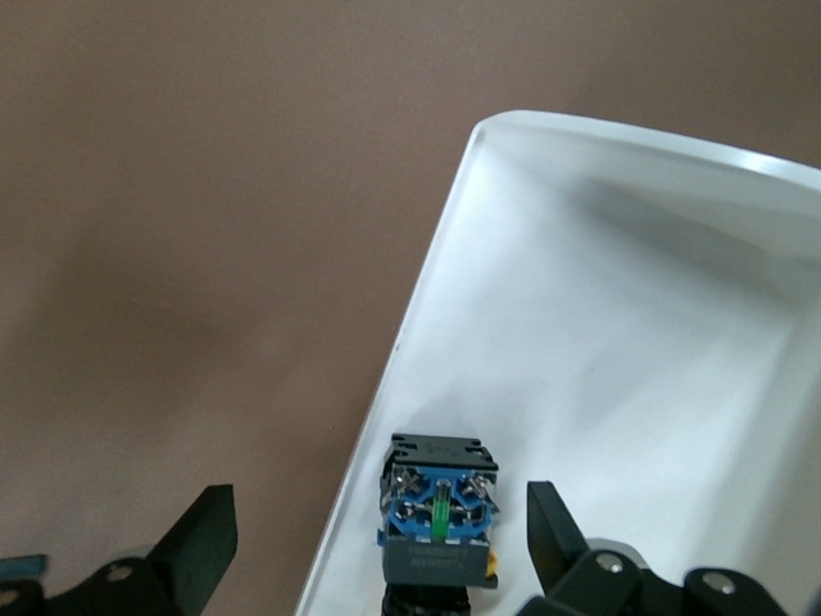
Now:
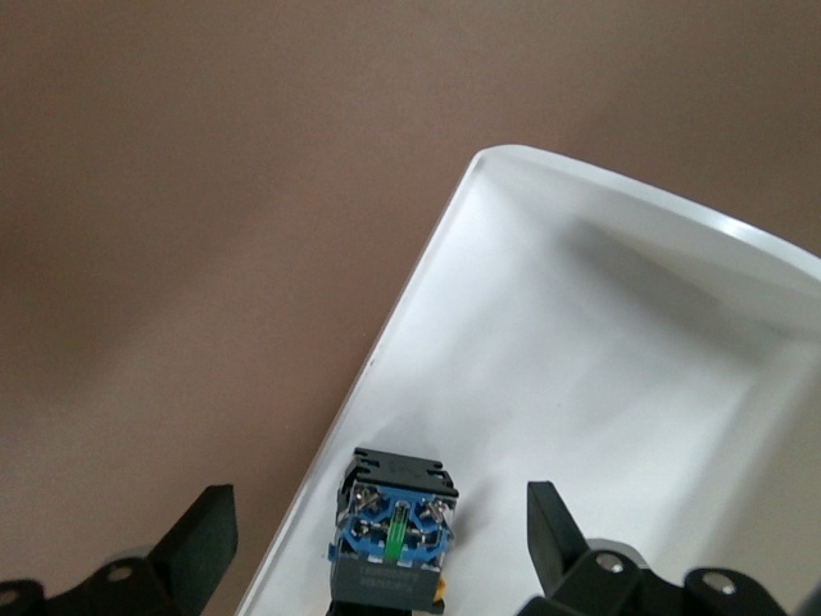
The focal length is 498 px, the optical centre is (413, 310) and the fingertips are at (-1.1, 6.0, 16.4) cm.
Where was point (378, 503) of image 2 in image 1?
[419, 484]
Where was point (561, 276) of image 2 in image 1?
[577, 238]
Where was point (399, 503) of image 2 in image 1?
[440, 482]
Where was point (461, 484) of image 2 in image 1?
[500, 458]
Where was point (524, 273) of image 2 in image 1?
[538, 241]
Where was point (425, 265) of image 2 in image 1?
[438, 243]
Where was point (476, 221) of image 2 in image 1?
[483, 194]
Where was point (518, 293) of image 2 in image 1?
[536, 261]
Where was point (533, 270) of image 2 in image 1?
[547, 236]
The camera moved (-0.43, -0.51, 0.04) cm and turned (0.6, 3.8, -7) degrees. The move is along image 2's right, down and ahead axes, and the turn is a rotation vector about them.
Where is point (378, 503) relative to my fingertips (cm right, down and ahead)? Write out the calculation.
In image 1: (419, 484)
Lens distortion: small
Corrected for the turn = (419, 484) rotated by (-0.6, -3.8, 7) degrees = (364, 488)
Parallax in y = 488 - 503 = -15 px
Pixels from centre = 488 - 310 = 178 px
Depth = (focal length * move down - pixels from centre * move ahead) / parallax = (498 * (-0.51) - 178 * 0.04) / (-15) = (-253.98 - 7.12) / (-15) = -261.1 / (-15) = 17.4 cm
Right of the camera = (x - centre x) * depth / focal length = (378 - 413) * 17.4 / 498 = -1.2 cm
Down from the camera = (y - centre y) * depth / focal length = (503 - 310) * 17.4 / 498 = 6.7 cm
Offset = (right, down, depth) - fingertips = (-1.2, 6.7, 17.4) - (-1.1, 6.0, 16.4) = (-0.1, 0.7, 1.0) cm
Between the fingers? maybe
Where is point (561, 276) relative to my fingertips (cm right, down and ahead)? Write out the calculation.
In image 1: (577, 238)
Lens distortion: small, but the shift is too small to rely on once the turn is undone
Estimated depth ~ 18.6 cm
Right of the camera = (x - centre x) * depth / focal length = (561 - 413) * 18.6 / 498 = 5.5 cm
Down from the camera = (y - centre y) * depth / focal length = (276 - 310) * 18.6 / 498 = -1.3 cm
Offset = (right, down, depth) - fingertips = (5.5, -1.3, 18.6) - (-1.1, 6.0, 16.4) = (6.6, -7.3, 2.2) cm
Between the fingers? no
